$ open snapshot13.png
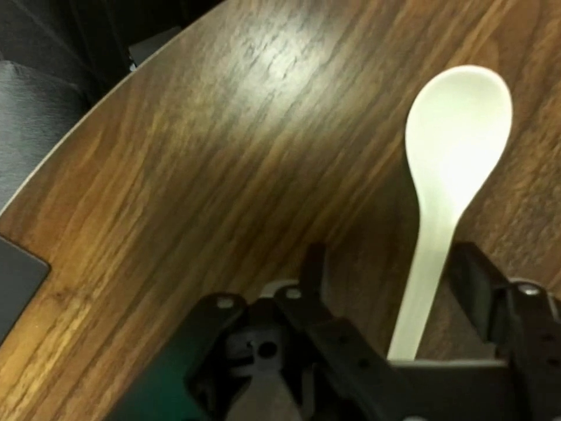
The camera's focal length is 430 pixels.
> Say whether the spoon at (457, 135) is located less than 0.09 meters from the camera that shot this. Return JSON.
{"value": false}
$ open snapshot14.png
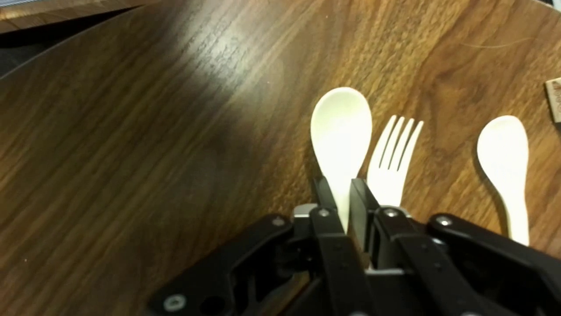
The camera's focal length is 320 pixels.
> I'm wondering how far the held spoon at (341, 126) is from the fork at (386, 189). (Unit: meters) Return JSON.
{"value_m": 0.051}
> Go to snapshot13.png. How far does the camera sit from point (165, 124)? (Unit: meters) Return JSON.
{"value_m": 0.157}
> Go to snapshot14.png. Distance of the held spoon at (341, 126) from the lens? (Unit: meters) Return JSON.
{"value_m": 0.185}
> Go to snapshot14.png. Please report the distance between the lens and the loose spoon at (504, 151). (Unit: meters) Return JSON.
{"value_m": 0.218}
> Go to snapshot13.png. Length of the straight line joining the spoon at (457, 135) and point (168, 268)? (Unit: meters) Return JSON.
{"value_m": 0.121}
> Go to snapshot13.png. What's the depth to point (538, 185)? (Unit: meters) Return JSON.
{"value_m": 0.162}
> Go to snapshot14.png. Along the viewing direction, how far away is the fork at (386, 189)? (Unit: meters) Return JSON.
{"value_m": 0.200}
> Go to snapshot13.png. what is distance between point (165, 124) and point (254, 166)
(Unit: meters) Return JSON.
{"value_m": 0.035}
